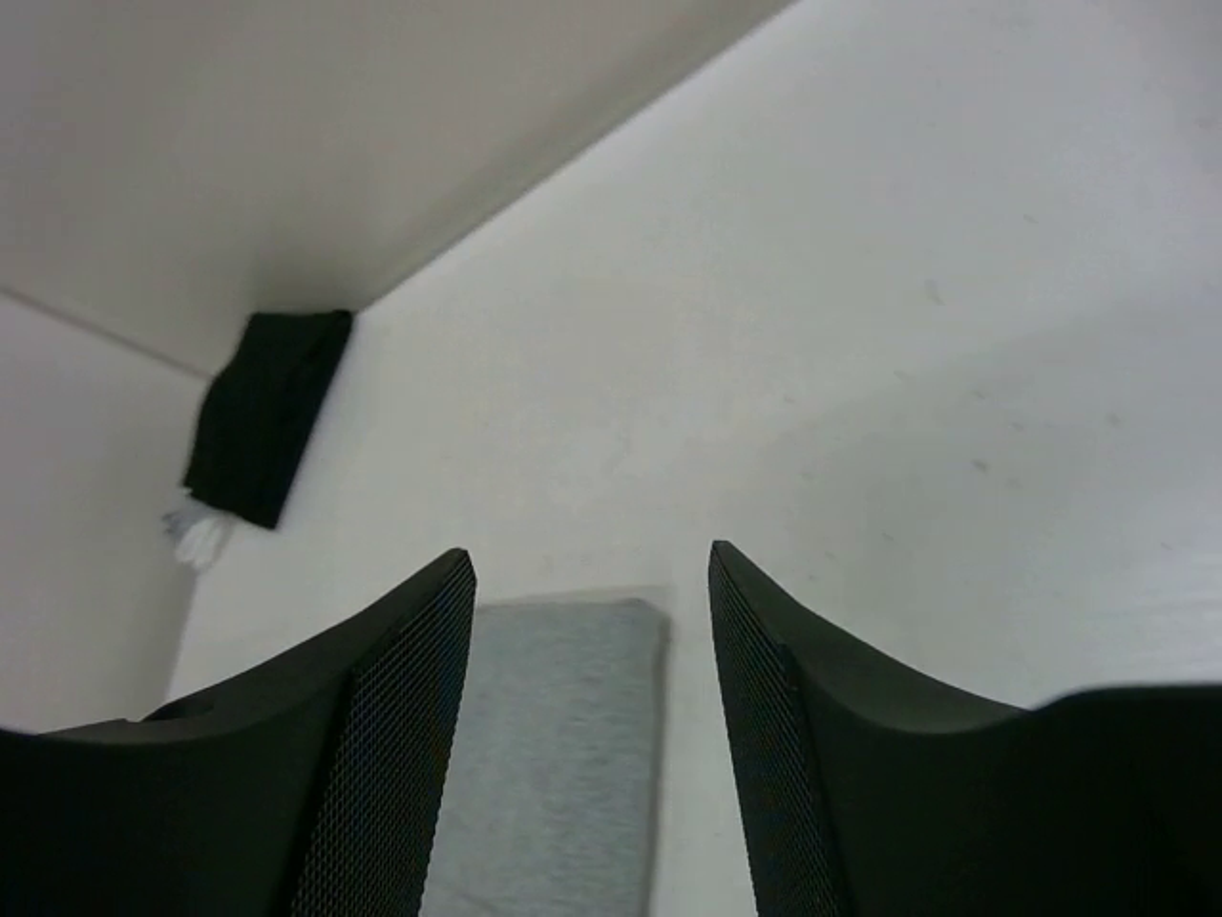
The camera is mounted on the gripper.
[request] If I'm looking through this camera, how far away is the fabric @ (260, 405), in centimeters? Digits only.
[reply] 70.2
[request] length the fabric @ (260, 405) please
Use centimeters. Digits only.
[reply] 20.1
